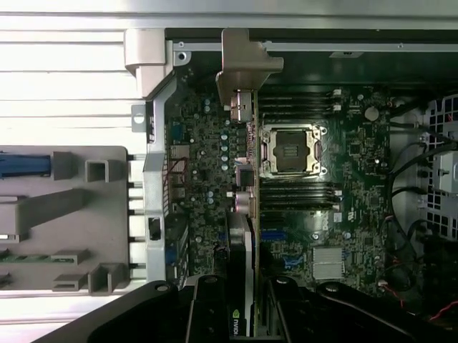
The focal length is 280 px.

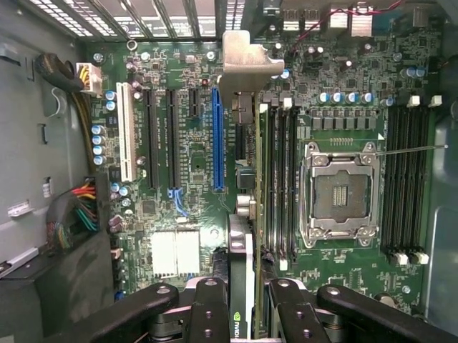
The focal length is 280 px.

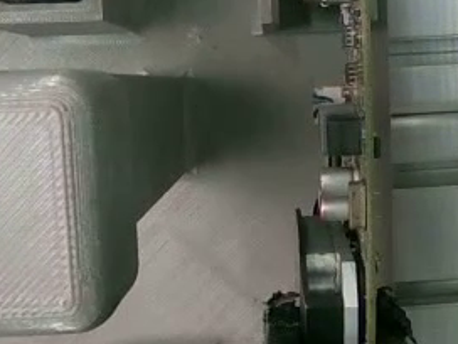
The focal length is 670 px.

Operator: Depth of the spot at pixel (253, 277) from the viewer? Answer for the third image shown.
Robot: 21.6 cm
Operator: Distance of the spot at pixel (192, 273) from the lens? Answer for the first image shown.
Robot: 39.7 cm
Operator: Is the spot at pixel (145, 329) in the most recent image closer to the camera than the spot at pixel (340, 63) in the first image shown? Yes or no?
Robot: Yes
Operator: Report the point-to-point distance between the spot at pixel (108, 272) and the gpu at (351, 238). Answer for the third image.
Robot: 7.7 cm
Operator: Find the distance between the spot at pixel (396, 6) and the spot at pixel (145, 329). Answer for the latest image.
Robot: 13.1 cm
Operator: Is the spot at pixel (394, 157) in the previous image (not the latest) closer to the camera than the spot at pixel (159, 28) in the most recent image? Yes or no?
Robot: No
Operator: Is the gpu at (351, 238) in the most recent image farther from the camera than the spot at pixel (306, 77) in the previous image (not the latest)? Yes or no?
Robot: No
